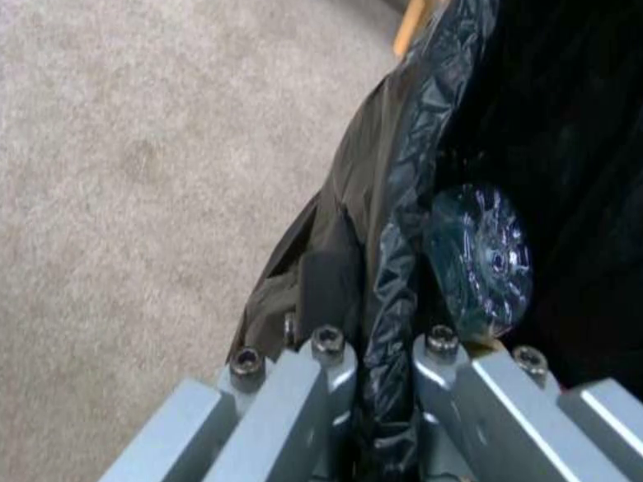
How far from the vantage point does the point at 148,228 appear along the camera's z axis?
54.9 cm

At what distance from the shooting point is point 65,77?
62.0 centimetres

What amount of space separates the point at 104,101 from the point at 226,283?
0.30 m

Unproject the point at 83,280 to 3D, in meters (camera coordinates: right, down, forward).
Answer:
(-0.290, 0.036, 0.487)

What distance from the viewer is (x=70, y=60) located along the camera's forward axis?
2.099 feet

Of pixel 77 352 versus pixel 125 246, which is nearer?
pixel 77 352

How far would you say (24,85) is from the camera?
0.59 m

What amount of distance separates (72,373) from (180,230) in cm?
19.2

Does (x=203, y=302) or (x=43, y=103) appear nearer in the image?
(x=203, y=302)

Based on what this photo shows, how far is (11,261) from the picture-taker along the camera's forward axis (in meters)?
0.47

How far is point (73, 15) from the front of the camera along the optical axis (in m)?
0.69

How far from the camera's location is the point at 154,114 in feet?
2.12

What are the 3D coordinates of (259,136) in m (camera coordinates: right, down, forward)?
(-0.108, -0.137, 0.703)

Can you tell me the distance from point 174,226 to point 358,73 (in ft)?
1.69

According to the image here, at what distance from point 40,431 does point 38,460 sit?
0.073 feet

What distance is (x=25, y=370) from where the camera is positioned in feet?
1.39

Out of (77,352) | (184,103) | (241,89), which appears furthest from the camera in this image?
(241,89)

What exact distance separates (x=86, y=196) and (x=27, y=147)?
0.10 meters

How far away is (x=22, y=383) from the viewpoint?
41.7 centimetres

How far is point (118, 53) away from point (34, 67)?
0.409 feet

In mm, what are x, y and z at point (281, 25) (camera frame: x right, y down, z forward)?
(-87, -355, 885)

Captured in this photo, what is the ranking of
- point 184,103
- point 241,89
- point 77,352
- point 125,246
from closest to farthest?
point 77,352
point 125,246
point 184,103
point 241,89

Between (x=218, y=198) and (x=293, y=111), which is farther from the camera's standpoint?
(x=293, y=111)
